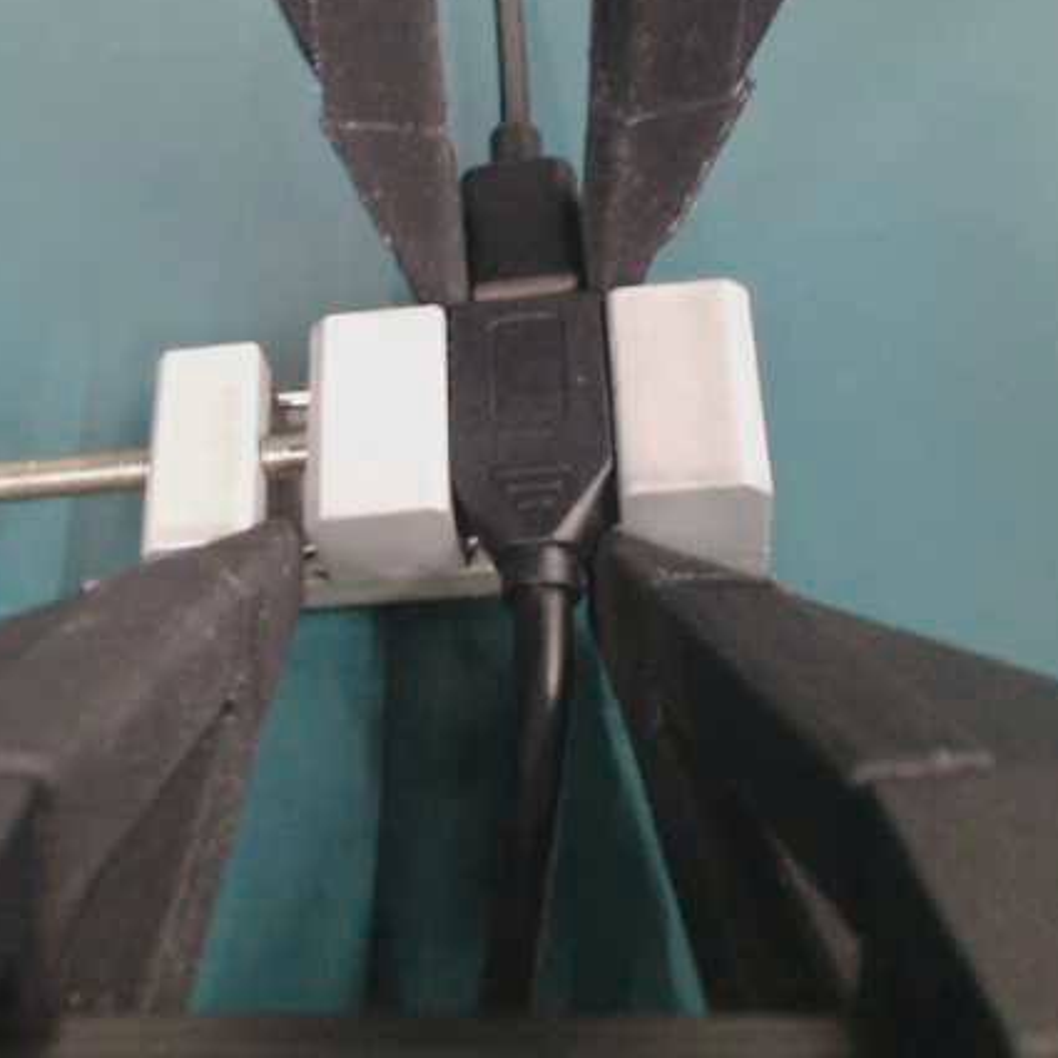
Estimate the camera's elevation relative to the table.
It's 15.9 cm up.

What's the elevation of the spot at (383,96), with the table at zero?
Its height is 5.0 cm.

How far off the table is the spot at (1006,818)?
Its height is 9.4 cm.

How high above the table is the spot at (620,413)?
Its height is 2.2 cm.

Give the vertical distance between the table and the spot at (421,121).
Its height is 4.7 cm.

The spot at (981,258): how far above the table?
Its height is 0.0 cm.

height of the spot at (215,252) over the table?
Its height is 0.0 cm.

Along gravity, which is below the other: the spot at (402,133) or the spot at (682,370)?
It's the spot at (682,370).

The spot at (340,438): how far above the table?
It's 2.3 cm up.

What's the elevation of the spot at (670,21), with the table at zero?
It's 5.6 cm up.

